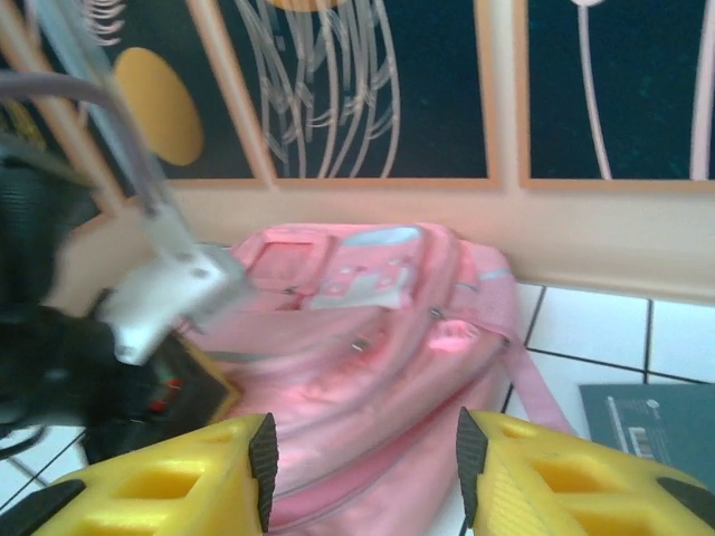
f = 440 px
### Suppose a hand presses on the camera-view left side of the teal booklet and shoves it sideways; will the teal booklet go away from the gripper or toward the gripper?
Away from the gripper

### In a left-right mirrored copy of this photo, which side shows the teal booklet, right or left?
Left

